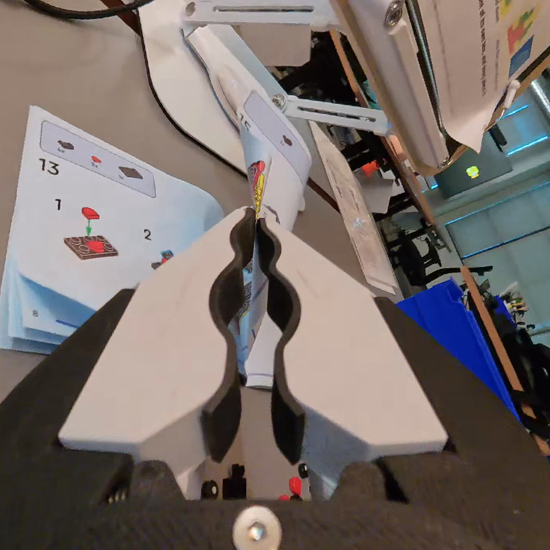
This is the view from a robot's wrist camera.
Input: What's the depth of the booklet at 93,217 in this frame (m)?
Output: 0.163
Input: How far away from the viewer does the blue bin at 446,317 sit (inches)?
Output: 20.2
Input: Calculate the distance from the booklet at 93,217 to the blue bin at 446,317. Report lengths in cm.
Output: 45.7
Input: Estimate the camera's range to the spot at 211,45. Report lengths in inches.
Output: 14.3
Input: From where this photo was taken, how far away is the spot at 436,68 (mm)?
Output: 265
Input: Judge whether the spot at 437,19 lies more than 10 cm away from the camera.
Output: yes
